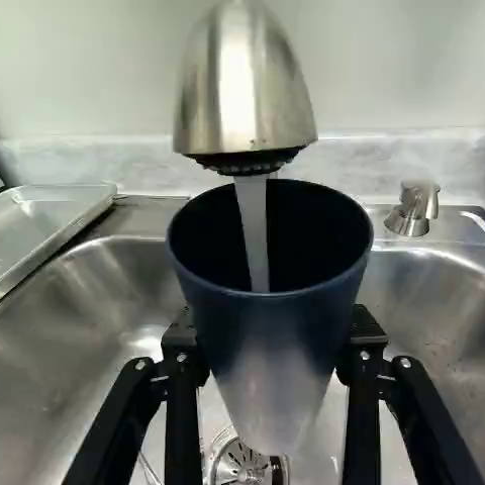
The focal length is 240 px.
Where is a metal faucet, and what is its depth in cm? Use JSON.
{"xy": [245, 85], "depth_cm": 7.5}
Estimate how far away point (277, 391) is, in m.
0.10
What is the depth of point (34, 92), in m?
0.37
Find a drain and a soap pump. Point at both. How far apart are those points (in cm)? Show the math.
Drain: at (238, 463), depth ≈ 31.1 cm
Soap pump: at (413, 207), depth ≈ 28.3 cm
Offset in the image plane ≈ 39.0 cm
Depth offset = 31.1 - 28.3 = 2.8 cm
Distance = sqrt(offset in the image plane^2 + depth offset^2) = sqrt(39.0^2 + 2.8^2) = 39.1 cm
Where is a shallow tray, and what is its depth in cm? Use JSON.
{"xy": [33, 236], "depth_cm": 34.5}
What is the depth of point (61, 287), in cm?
30.5
